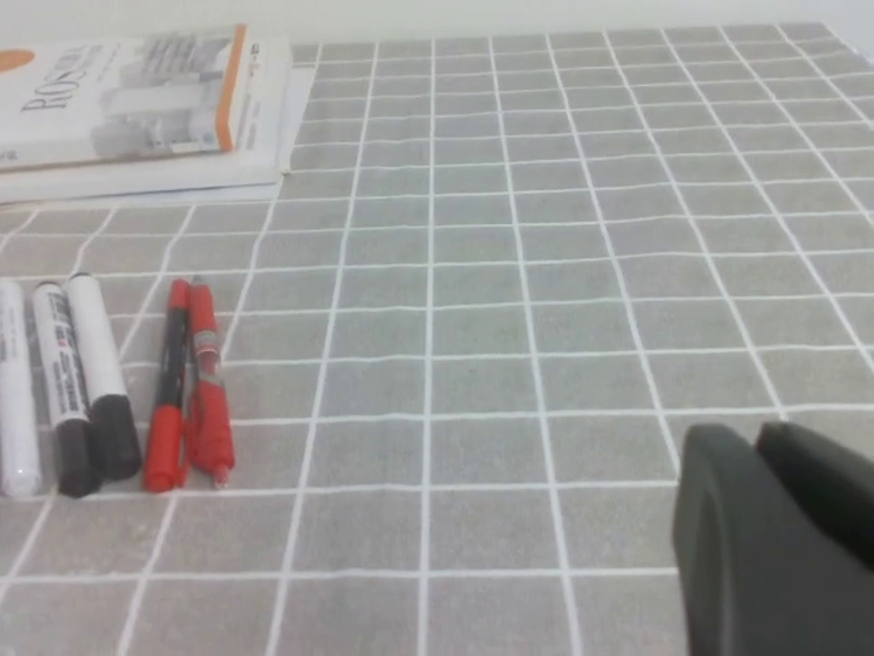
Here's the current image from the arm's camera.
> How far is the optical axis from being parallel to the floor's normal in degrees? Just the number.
53
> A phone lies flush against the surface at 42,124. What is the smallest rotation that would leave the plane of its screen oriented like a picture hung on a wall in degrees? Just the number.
88
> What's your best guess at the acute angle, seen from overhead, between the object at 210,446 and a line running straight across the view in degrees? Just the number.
74
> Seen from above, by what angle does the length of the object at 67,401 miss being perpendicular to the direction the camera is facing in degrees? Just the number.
65
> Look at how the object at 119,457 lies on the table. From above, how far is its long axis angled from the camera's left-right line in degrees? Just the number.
66
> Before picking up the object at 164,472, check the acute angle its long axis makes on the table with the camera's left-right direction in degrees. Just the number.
80
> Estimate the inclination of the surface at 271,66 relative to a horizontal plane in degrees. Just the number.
19
